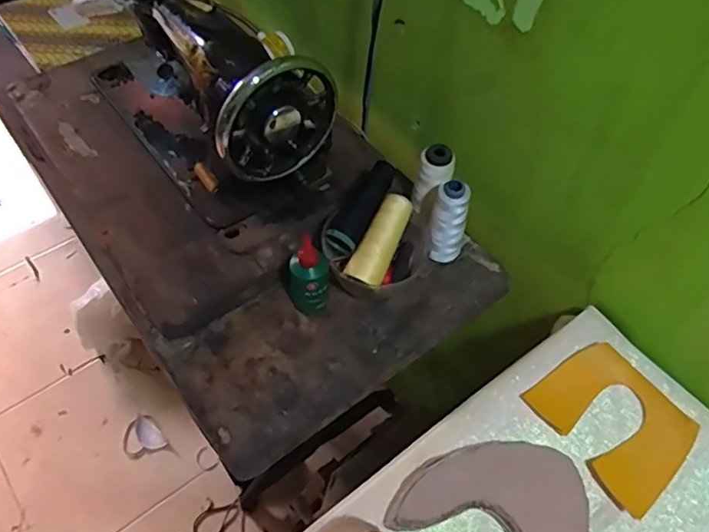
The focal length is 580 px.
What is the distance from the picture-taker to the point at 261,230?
705 mm

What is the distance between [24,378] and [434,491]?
4.000 feet

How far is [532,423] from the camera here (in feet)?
1.879

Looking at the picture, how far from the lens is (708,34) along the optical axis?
1.408 feet

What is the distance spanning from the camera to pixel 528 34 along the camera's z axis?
0.561m

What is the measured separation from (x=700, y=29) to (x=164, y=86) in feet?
2.234

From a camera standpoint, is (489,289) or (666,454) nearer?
(666,454)

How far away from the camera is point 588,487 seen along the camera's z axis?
1.795 ft

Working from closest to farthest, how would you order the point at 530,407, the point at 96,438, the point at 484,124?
the point at 530,407 < the point at 484,124 < the point at 96,438

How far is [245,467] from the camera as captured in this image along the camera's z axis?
578 millimetres

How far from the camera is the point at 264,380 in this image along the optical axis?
61.7 cm

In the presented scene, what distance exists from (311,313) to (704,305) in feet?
1.305

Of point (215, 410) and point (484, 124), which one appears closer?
point (215, 410)

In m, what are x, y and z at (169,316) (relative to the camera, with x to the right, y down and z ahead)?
(-0.204, 0.056, 0.639)

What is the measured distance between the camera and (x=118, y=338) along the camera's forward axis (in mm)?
1371

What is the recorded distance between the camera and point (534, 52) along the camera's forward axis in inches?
22.33

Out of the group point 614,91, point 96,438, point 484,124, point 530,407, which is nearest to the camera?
point 614,91

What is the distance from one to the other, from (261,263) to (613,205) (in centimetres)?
38.7

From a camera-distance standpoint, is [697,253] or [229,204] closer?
[697,253]

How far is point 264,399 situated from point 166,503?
2.523ft

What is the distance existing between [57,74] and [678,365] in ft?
2.994

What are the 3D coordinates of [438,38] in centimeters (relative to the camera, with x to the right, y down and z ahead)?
(9.6, -26.0, 66.2)

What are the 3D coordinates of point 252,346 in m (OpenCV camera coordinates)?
(-0.113, 0.089, 0.637)
